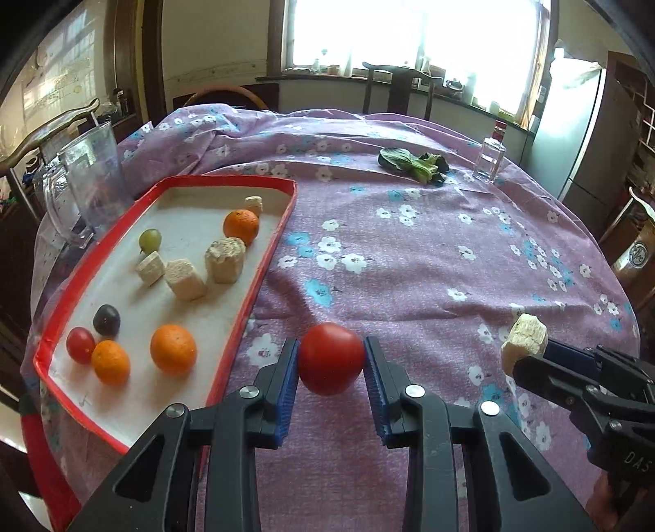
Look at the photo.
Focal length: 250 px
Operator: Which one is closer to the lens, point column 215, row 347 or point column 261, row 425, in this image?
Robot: Point column 261, row 425 is closer.
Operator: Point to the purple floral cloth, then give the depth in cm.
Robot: column 408, row 254, 26 centimetres
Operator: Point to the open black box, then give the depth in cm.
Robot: I'd need a view that shows the open black box, and this one doesn't.
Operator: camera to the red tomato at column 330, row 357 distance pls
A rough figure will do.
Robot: It's roughly 11 centimetres from the lens.
